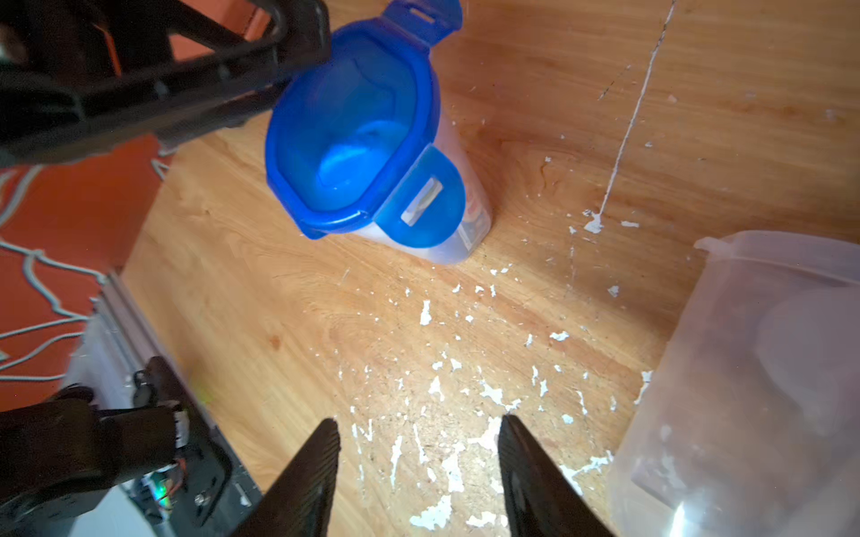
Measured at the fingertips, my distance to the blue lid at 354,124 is 11 centimeters.
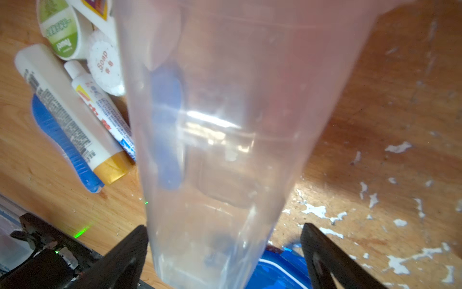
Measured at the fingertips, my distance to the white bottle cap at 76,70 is 16 centimeters.
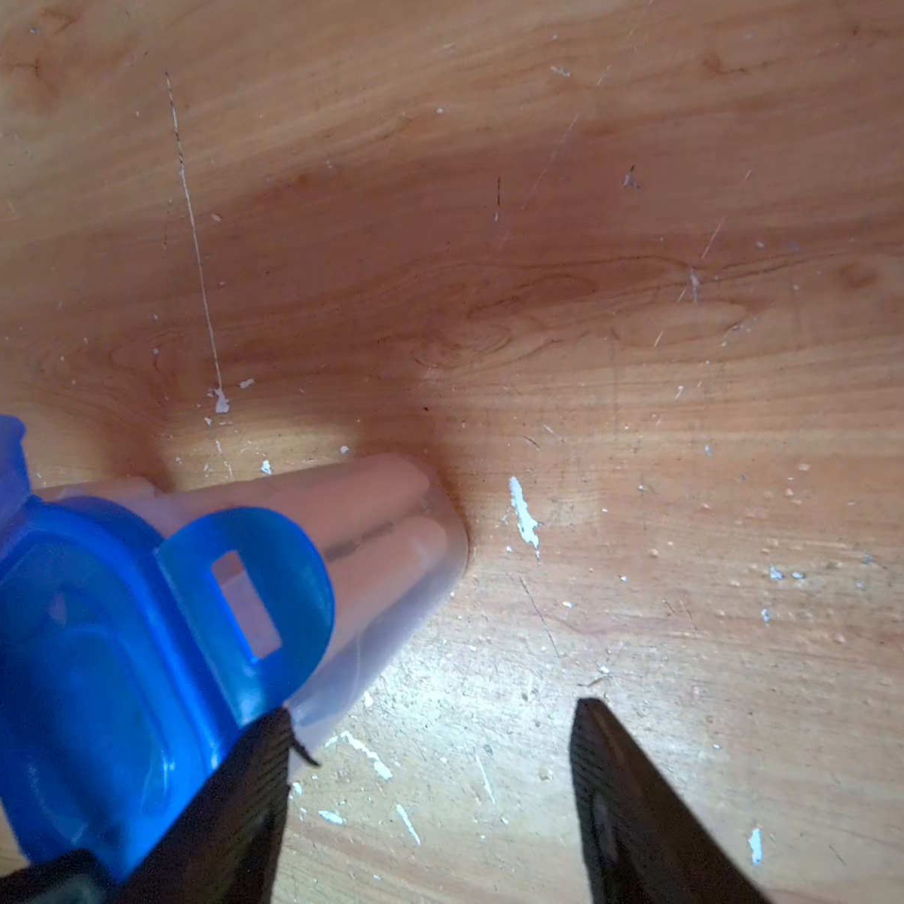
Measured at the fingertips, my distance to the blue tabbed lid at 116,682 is 7 centimeters.
